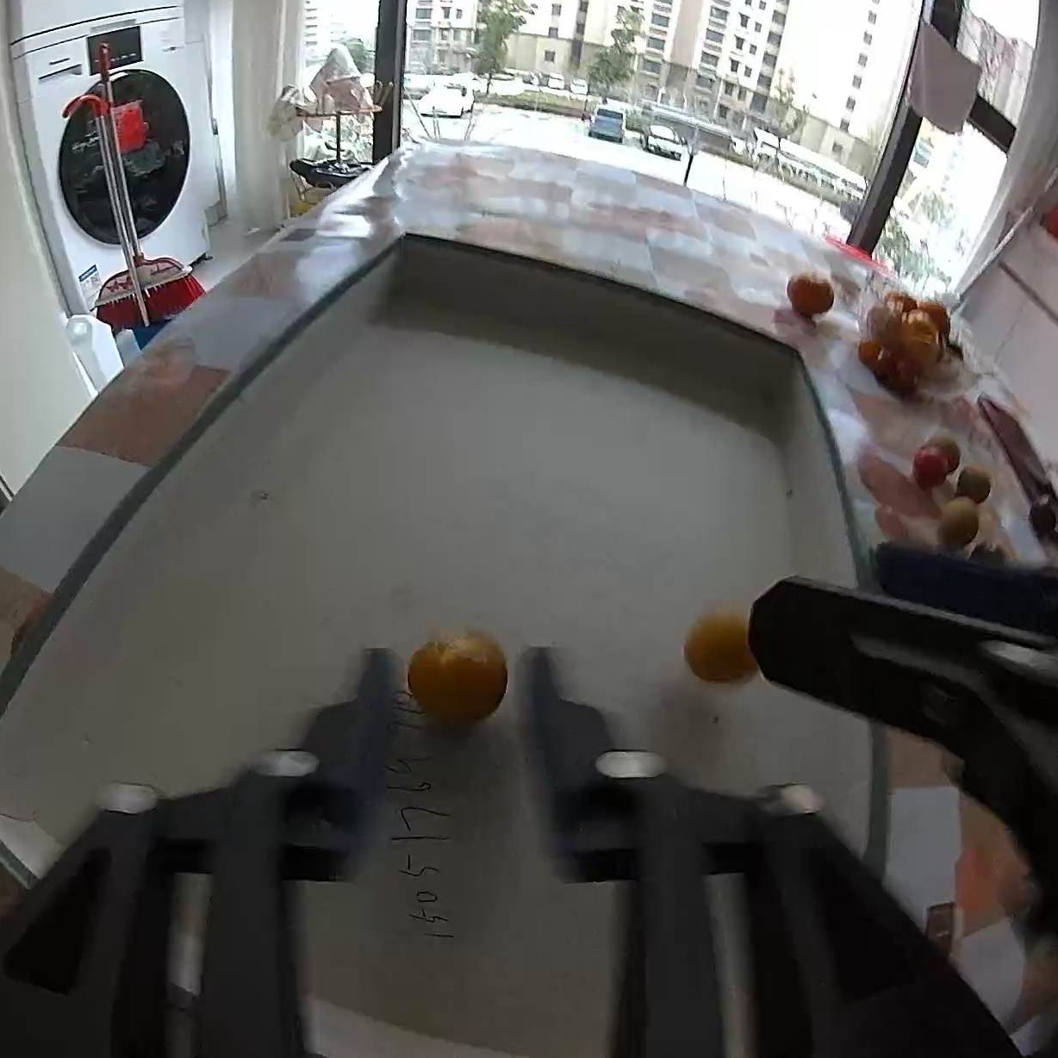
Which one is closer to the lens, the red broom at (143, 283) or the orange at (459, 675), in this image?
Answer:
the orange
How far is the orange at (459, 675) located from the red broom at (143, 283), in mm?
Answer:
1224mm
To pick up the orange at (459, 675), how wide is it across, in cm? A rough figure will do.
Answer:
2cm
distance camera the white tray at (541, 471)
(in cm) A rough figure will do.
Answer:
18cm
